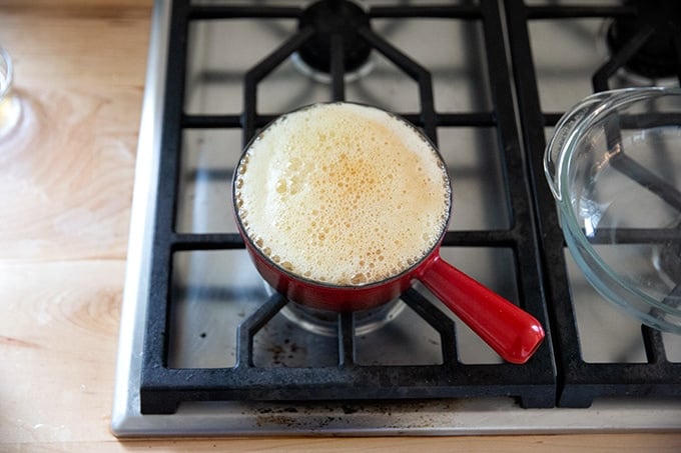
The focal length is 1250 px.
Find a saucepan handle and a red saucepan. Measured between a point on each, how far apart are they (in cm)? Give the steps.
Saucepan handle: pixel (485, 312), depth ≈ 82.6 cm
Red saucepan: pixel (431, 272), depth ≈ 84.5 cm
Difference in the image plane ≈ 4.3 cm
Depth difference = 84.5 − 82.6 = 1.9 cm
Distance = √(difference in the image plane² + depth difference²) = √(4.3² + 1.9²) = 4.7 cm
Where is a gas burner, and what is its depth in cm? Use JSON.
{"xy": [331, 318], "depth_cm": 92.1}
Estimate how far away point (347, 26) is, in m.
1.017
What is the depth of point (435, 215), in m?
0.849
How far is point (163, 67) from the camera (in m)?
1.009
